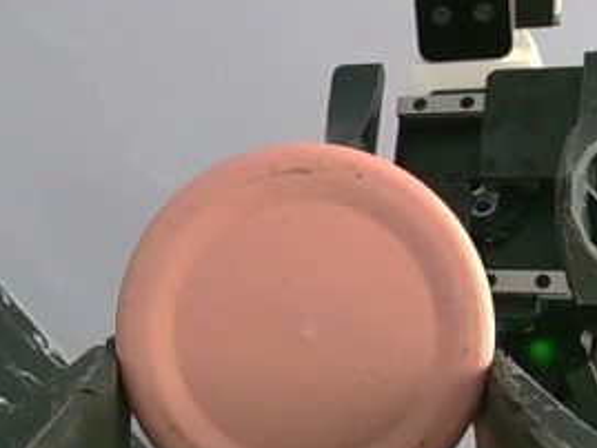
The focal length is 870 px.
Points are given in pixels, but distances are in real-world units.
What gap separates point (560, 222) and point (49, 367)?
55.3 centimetres

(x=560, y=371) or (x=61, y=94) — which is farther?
(x=61, y=94)

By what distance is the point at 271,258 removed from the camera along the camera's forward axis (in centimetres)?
13.5

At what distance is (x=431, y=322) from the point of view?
0.13m

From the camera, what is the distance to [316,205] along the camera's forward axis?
13.6 cm

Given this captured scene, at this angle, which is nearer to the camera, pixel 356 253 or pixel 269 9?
pixel 356 253

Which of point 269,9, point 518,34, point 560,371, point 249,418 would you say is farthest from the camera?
point 269,9

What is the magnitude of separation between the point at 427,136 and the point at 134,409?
0.863 ft

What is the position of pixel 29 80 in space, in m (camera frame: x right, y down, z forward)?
(-0.237, -0.126, 0.778)

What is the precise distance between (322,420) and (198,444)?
0.02 meters

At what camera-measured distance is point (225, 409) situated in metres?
0.13

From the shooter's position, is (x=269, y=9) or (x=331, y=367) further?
(x=269, y=9)

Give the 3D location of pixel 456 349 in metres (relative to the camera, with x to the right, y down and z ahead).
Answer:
(0.024, 0.019, 0.132)

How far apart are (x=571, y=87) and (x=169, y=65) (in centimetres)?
49.0

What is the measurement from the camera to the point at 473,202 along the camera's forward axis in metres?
0.35

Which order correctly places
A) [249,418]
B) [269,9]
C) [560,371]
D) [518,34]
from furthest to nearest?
[269,9] → [560,371] → [518,34] → [249,418]

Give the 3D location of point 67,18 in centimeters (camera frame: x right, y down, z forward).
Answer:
(-20.0, -17.8, 76.5)

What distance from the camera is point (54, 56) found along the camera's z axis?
77.2 centimetres

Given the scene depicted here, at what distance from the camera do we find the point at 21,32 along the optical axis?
2.523ft

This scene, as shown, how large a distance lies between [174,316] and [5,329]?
1.964 ft

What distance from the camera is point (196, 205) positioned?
0.14m

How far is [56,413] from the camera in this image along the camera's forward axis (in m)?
0.11

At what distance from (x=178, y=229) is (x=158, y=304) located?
1.2 centimetres
